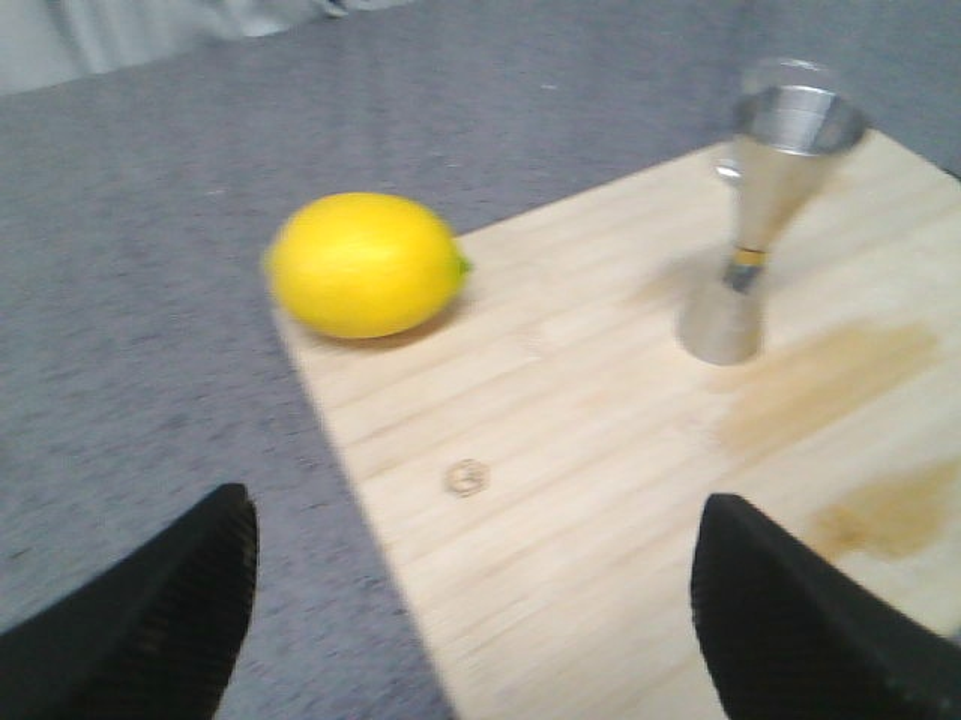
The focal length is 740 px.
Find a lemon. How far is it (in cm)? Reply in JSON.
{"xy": [362, 263], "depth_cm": 31.1}
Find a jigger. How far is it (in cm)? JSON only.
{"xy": [796, 131], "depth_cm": 28.4}
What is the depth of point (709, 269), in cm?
38.3
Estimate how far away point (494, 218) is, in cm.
44.3
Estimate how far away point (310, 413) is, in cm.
34.7
